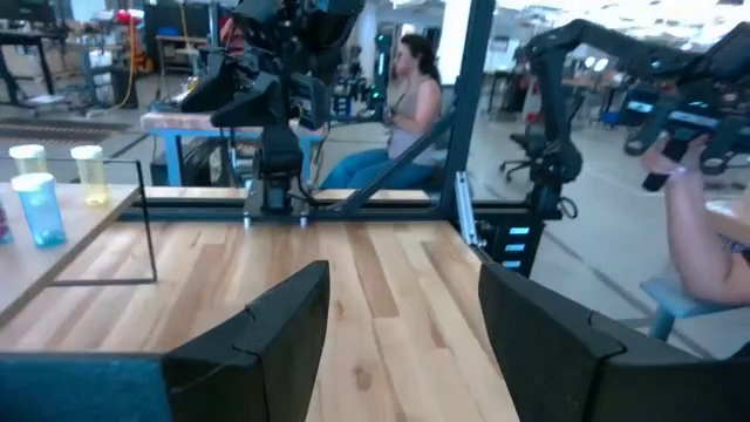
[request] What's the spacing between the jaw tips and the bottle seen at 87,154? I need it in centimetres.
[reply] Approximately 44.0 centimetres.
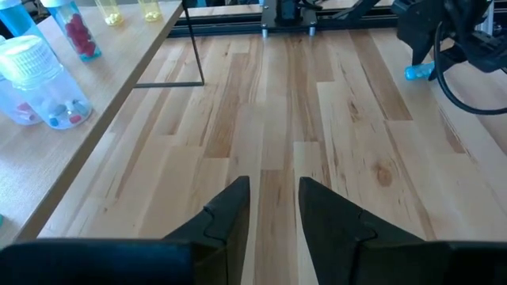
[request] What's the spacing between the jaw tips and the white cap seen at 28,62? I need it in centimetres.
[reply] Approximately 18.1 centimetres.
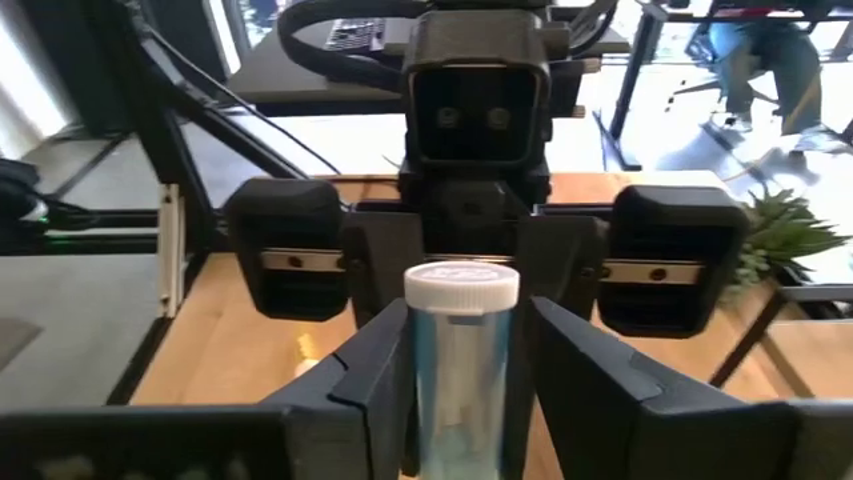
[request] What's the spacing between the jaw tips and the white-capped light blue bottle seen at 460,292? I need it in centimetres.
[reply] Approximately 2.1 centimetres.
